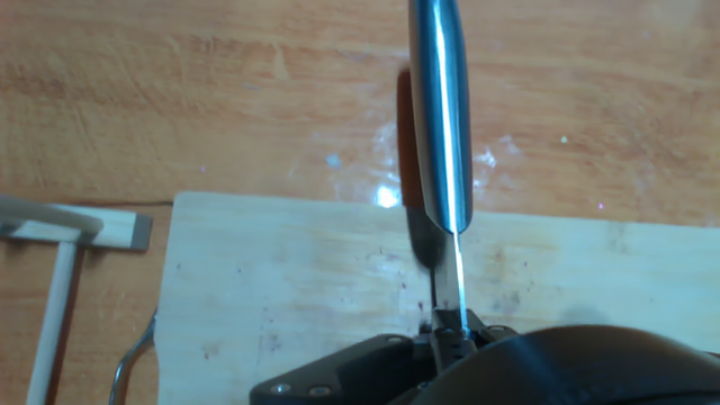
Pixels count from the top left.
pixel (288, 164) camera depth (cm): 30
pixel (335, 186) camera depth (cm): 30
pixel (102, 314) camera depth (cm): 29
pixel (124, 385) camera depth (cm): 28
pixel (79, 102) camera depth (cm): 31
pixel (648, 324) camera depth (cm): 26
